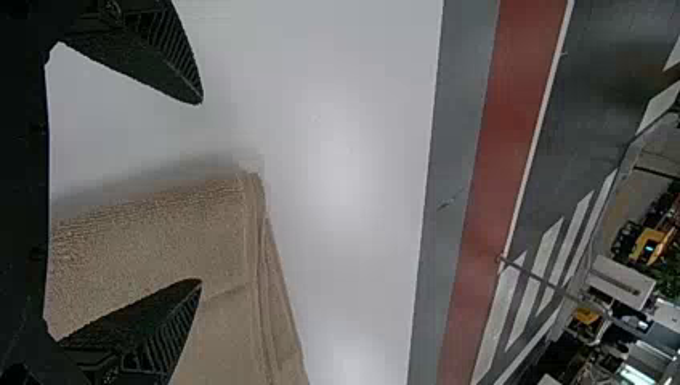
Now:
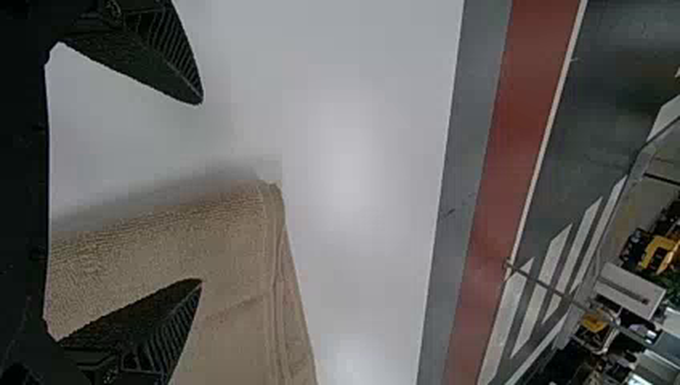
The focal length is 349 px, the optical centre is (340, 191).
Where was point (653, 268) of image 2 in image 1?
[644, 260]
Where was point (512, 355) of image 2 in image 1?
[506, 348]
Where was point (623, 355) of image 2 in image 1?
[615, 346]
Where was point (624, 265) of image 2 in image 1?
[615, 257]
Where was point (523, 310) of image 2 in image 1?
[517, 303]
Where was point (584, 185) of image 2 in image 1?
[575, 179]
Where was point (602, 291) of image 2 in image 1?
[594, 283]
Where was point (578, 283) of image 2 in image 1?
[570, 276]
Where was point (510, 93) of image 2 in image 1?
[501, 88]
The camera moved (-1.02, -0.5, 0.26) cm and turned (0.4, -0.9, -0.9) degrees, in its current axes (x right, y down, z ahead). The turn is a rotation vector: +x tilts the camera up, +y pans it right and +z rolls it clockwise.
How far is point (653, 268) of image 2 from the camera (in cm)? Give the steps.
Same point in image 1: (644, 260)
Lens distortion: small
With the camera's turn undone = (644, 260) rotated by (-0.4, 0.9, 0.9) degrees = (653, 268)
Shift in x = 653 - 653 = 0 px, too small to triangulate
Depth by eye: about 693.6 cm
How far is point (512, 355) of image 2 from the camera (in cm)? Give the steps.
Same point in image 1: (506, 348)
Lens distortion: small
With the camera's turn undone = (506, 348) rotated by (-0.4, 0.9, 0.9) degrees = (511, 355)
Shift in x = 511 - 512 = -1 px, too small to triangulate
Depth by eye: about 491.3 cm
